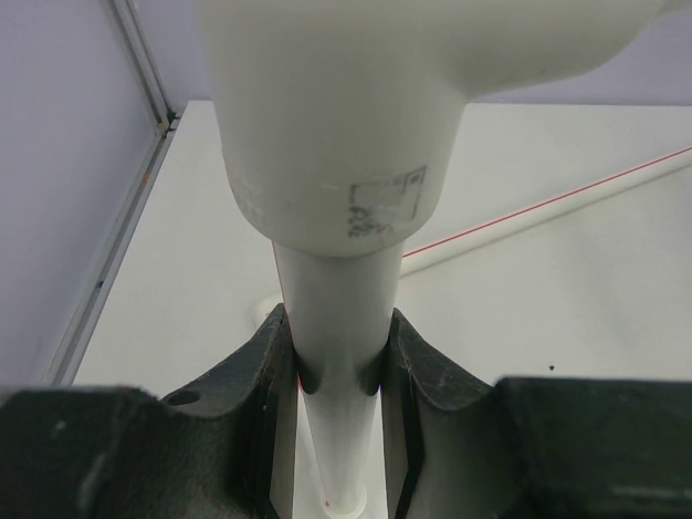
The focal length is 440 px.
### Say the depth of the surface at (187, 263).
49.6 cm

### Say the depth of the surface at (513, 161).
59.3 cm

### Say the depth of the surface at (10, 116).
41.4 cm

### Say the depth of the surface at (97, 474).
3.2 cm

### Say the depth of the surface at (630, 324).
44.0 cm

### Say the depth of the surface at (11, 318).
42.2 cm

